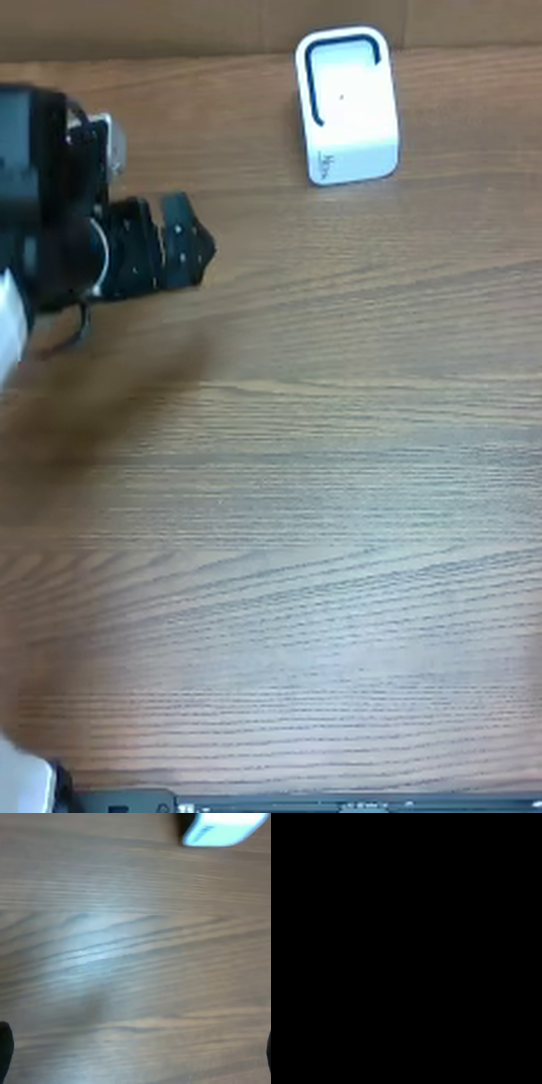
Relative to where the gripper currently aims, the blurred white box at <221, 829> lies 0.099 m right and 0.073 m up.
The fingertips would draw level with the blurred white box at <221, 829> after a forward move of 0.240 m.
